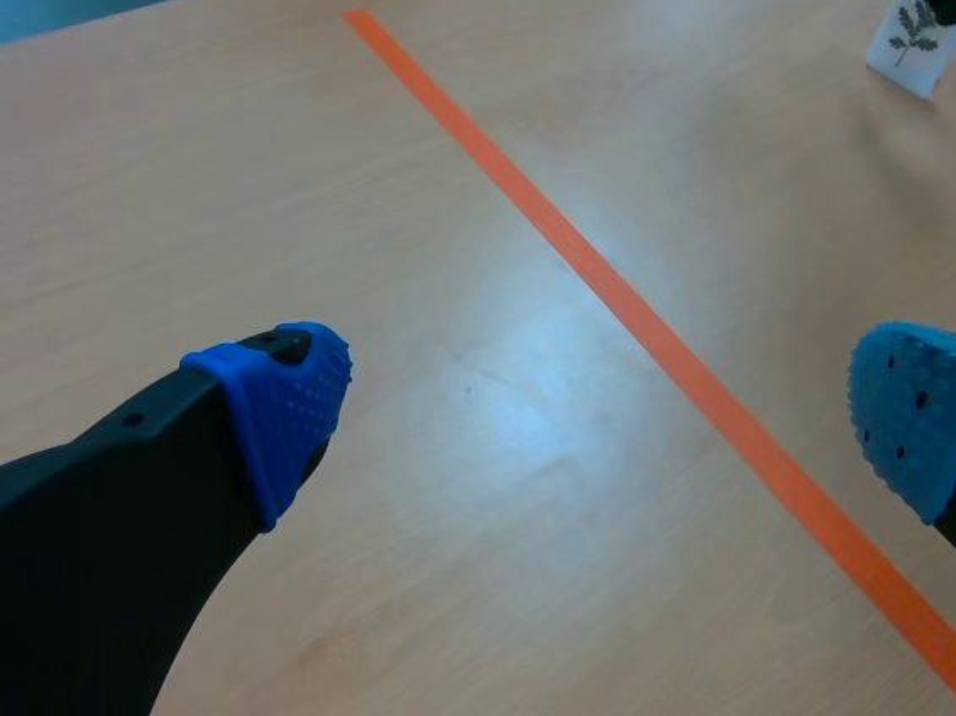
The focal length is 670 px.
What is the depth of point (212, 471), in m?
0.082
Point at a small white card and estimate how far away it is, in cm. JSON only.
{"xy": [914, 41], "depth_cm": 47.8}
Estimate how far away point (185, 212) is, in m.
0.399
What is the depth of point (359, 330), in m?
0.355
